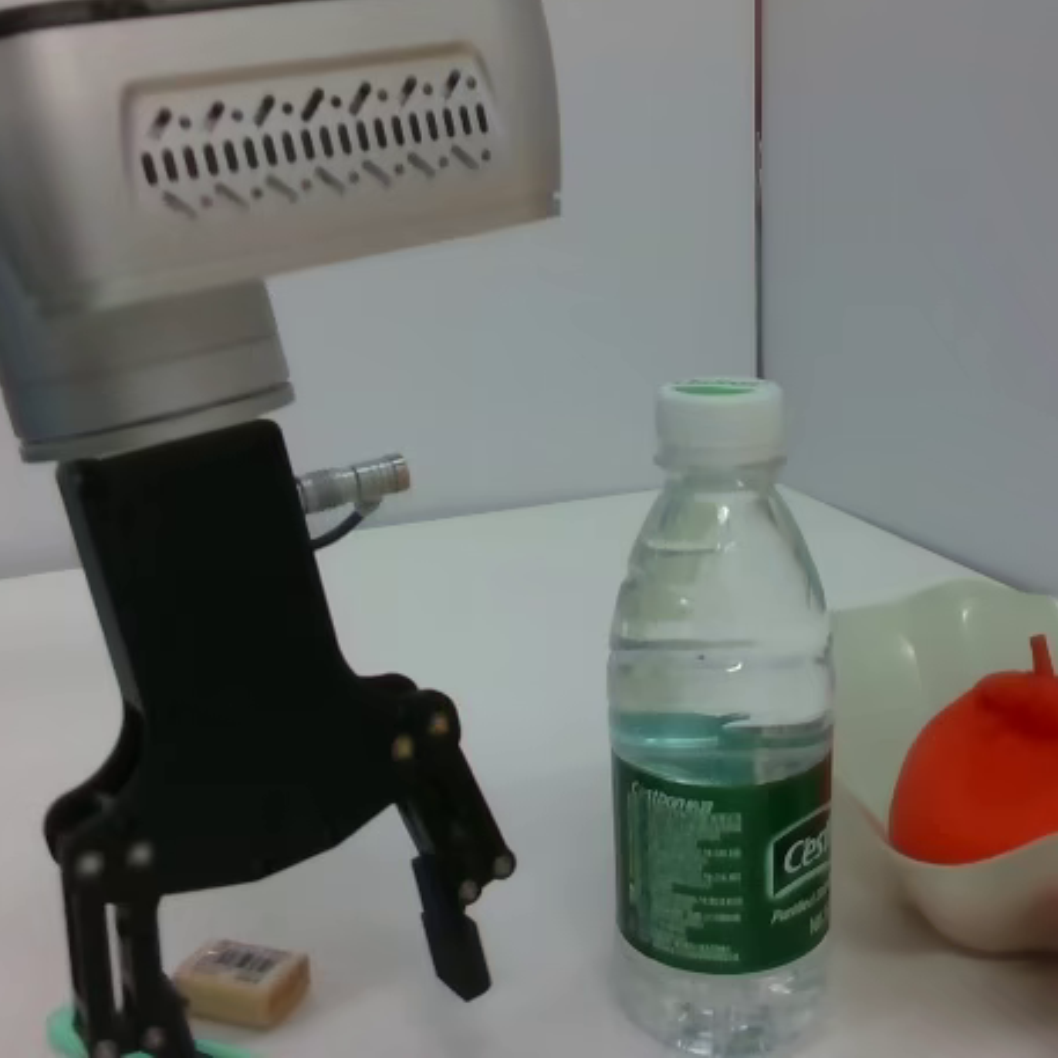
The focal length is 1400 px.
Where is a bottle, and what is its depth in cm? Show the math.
Location: (718, 732)
Opposite edges: (610, 718), (832, 718)
Size in the image = 832 − 610 = 222 px
Physical size ≈ 5.7 cm
Distance = focal length × physical size ÷ size in the image = 1400 × 5.7 ÷ 222 = 35.9 cm
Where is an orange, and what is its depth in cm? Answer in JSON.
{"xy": [1033, 769], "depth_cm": 41.3}
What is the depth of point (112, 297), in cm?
23.7
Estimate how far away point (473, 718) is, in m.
0.589
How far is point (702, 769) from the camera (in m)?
0.351
